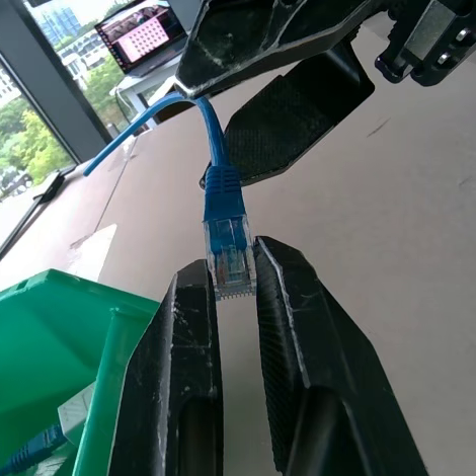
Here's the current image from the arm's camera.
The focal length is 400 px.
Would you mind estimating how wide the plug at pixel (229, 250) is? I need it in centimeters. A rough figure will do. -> 1 cm.
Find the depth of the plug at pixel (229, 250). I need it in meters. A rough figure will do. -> 0.10 m.
